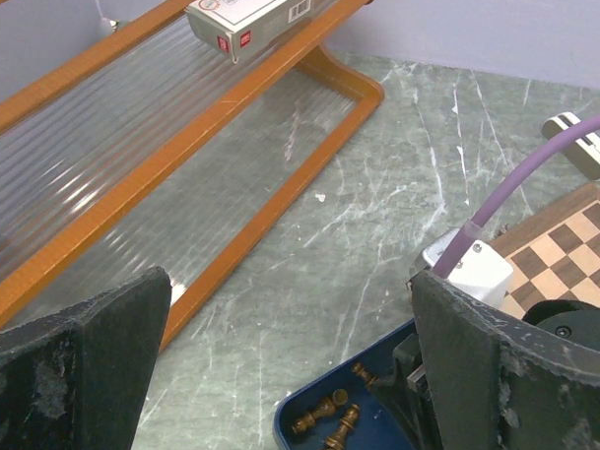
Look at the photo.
Question: Work out whether the surface at (236, 139) or the surface at (476, 233) is the more distant one. Tell me briefly.
Answer: The surface at (236, 139), by depth.

Question: Which has the lower depth value, the surface at (500, 409) or the surface at (372, 322)? Tell me briefly.
Answer: The surface at (500, 409) is closer.

Question: From where this photo was taken, how far away is the surface at (168, 183)? Use centimeters. Tell me briefly.
Answer: It's 49.7 cm away.

Question: Report the depth value at the surface at (454, 129). Use centimeters. Tell me briefly.
Answer: 57.6 cm from the camera.

